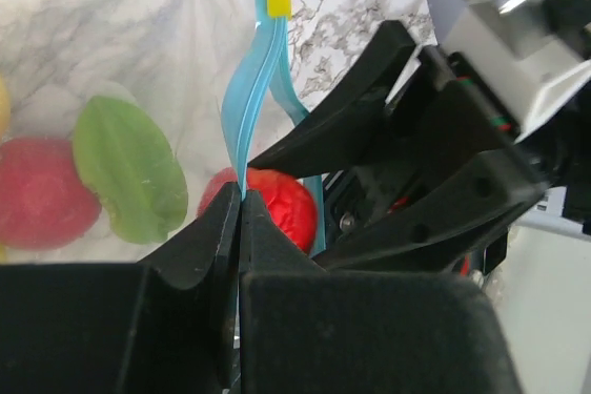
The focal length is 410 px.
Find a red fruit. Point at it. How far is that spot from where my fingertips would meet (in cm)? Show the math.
Where the fingertips would meet: pixel (239, 198), depth ≈ 14.9 cm
Red fruit: pixel (36, 205), depth ≈ 23.8 cm
Forward = object depth − fingertip depth = 23.8 − 14.9 = 8.9 cm
Right of the fingertips ≈ -12.2 cm
Down from the fingertips ≈ 1.5 cm
Straight-line distance = √(forward² + right² + down²) = √(8.9² + (-12.2)² + 1.5²) = 15.2 cm
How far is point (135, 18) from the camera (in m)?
0.344
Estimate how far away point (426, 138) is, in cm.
19.6
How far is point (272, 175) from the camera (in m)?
0.208
